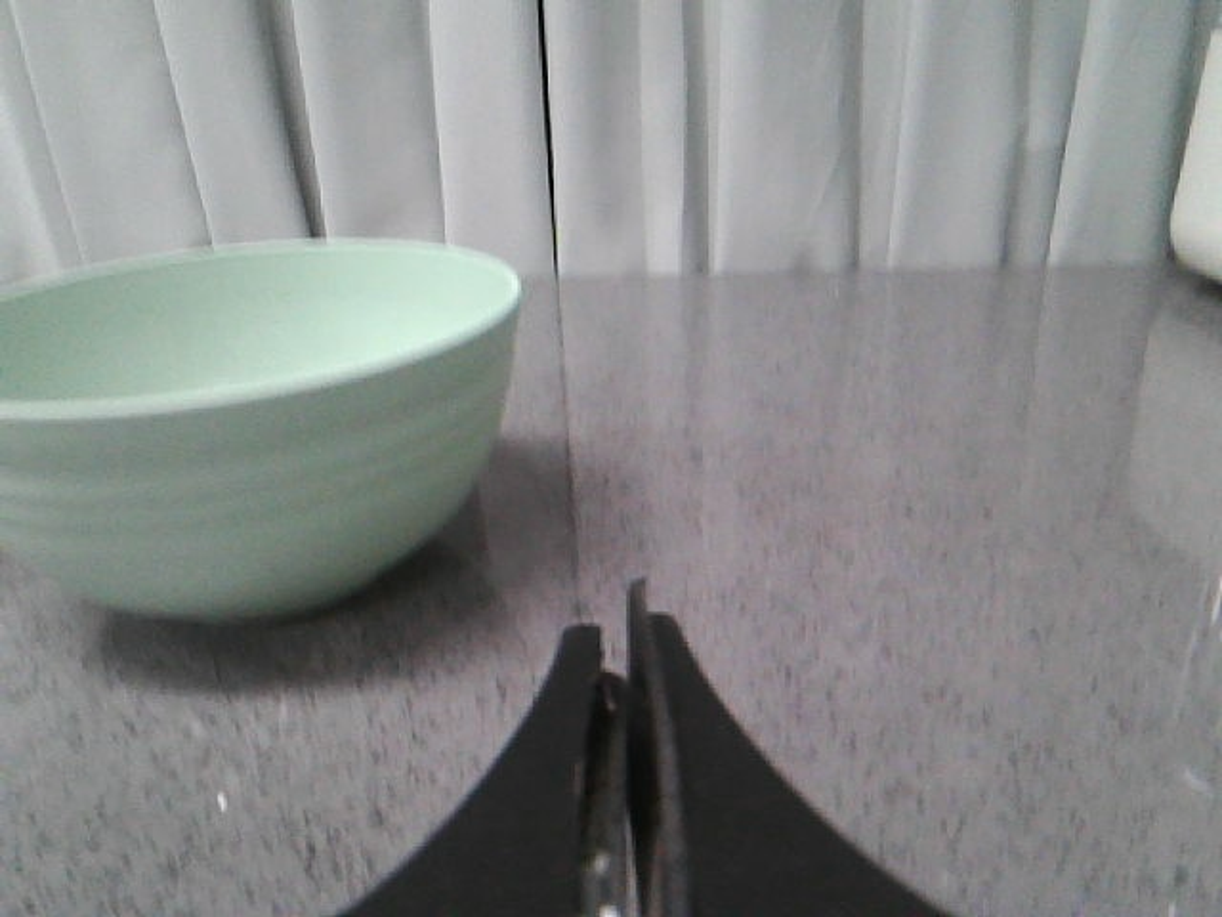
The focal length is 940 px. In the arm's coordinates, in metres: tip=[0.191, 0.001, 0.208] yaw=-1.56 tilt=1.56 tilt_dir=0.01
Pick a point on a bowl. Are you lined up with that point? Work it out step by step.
Bowl: at (243, 425)
Spot straight below the gripper: below the picture
Gap right in the picture ≈ -0.094 m
Gap up in the picture ≈ 0.123 m
Picture right, in the arm's axes = (cos(yaw), sin(yaw)) = (cos(-1.56), sin(-1.56)) = (0.011, -1.000)
Picture up, in the arm's axes = (-sin(yaw), cos(yaw)) = (1.000, 0.011)
Move = gap right × picture right + gap up × picture up = -0.094 × (0.011, -1.000) + 0.123 × (1.000, 0.011) = (0.122, 0.095) m
Goal = tip + move = (0.191, 0.001) + (0.122, 0.095) = (0.313, 0.096) m
Distance to move = √(0.122² + 0.095²) = 0.155 m
Lined up (within 0.02 m)? 0.155 ≥ 0.02, so no
